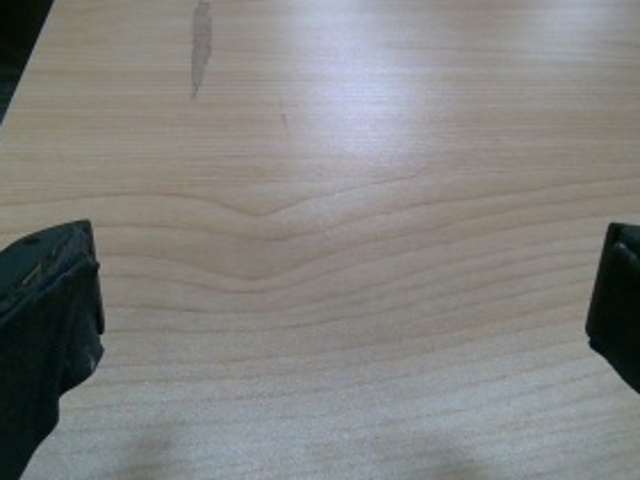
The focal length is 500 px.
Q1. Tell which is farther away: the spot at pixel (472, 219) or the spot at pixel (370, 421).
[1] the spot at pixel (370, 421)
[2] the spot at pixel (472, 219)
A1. [2]

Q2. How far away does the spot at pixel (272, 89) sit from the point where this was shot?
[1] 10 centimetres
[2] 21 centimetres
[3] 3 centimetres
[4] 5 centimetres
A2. [2]

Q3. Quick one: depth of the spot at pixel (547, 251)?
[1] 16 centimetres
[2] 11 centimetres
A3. [1]

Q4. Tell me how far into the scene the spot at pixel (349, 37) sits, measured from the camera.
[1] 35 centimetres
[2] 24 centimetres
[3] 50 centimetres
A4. [2]

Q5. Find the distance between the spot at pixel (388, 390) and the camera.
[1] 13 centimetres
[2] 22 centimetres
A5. [1]

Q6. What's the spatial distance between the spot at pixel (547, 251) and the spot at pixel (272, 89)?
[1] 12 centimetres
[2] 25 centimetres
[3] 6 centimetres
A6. [1]

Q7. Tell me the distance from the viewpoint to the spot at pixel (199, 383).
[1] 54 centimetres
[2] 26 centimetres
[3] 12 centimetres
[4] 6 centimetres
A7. [3]

